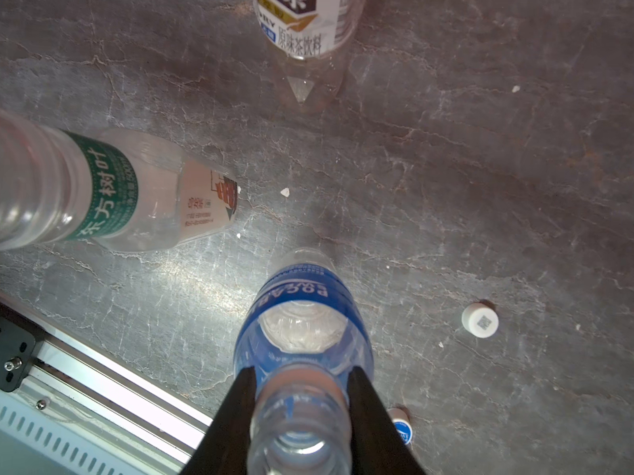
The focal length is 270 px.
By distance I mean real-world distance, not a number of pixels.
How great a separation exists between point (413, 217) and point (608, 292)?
21.2 cm

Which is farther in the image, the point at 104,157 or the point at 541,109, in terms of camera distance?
the point at 541,109

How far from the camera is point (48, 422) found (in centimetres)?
27.7

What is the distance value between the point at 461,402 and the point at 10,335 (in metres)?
0.479

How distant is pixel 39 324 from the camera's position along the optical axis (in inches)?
10.58

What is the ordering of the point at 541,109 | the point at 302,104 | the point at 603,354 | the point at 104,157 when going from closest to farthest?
the point at 104,157
the point at 302,104
the point at 541,109
the point at 603,354

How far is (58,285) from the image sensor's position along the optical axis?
0.266 m

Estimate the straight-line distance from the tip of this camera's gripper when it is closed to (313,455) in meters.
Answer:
0.026

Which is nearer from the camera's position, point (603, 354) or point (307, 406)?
point (307, 406)

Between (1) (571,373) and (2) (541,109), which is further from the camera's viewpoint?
(1) (571,373)

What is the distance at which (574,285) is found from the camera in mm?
290

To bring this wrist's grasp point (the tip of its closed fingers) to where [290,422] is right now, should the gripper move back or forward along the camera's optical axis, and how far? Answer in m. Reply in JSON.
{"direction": "back", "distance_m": 0.026}

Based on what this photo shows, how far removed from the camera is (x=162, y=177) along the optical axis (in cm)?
13.0

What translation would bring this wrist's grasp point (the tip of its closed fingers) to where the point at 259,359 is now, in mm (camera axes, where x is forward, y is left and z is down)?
(3, 16, -7)

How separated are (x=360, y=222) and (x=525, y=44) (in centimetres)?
22.2

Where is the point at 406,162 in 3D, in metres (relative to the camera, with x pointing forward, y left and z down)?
(0.270, -0.088, -0.070)

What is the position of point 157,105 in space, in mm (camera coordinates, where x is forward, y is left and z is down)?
(253, 159, -122)

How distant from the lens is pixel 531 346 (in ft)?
0.964

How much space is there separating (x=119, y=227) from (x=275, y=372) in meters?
0.091

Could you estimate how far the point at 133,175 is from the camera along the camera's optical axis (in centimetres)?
11.3

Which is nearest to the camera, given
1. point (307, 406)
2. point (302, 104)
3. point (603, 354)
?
point (307, 406)

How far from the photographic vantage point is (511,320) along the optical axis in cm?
29.0

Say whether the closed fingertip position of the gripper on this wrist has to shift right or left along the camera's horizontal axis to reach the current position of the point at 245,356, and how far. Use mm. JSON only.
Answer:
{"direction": "left", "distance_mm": 23}

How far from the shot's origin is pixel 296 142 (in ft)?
0.863

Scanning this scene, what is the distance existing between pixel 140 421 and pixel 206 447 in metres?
0.314

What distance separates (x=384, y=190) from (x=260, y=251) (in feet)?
0.451

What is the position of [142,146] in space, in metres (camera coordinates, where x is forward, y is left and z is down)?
(0.125, 0.086, -0.042)
